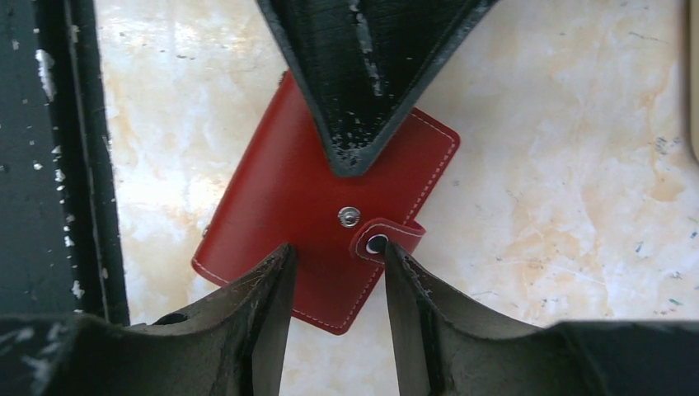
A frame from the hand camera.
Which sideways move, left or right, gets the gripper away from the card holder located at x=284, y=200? right
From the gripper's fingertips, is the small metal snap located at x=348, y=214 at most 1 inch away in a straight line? yes
